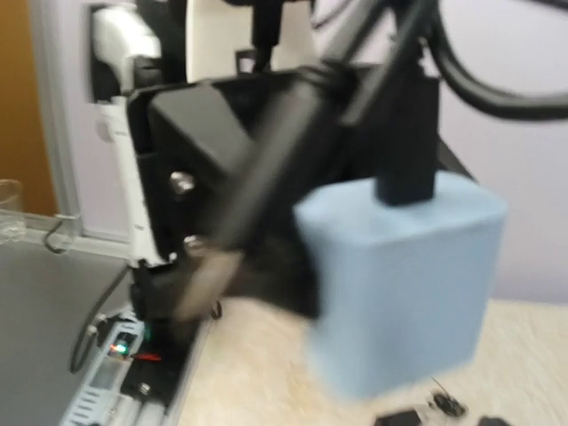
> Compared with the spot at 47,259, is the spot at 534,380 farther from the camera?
No
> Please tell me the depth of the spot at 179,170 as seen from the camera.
13.4cm
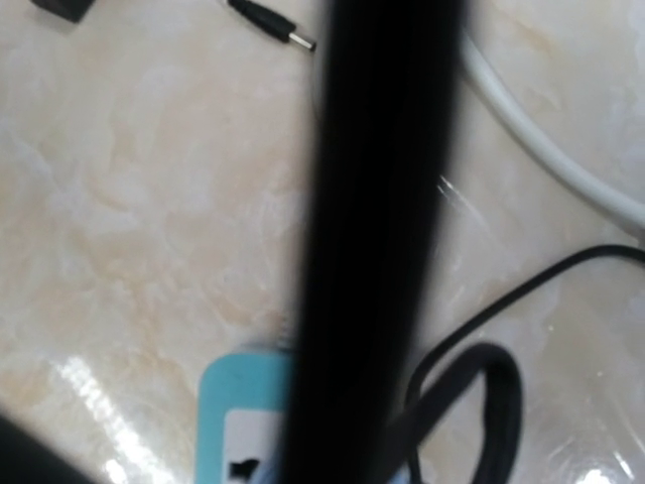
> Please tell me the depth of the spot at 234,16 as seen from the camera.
17.7cm
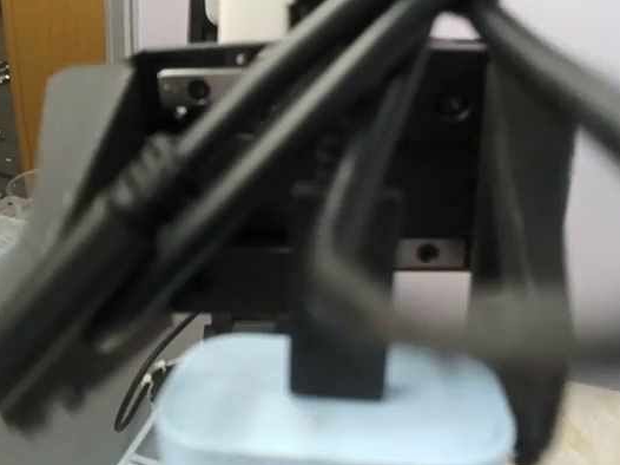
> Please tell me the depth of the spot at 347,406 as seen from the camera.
6.9cm
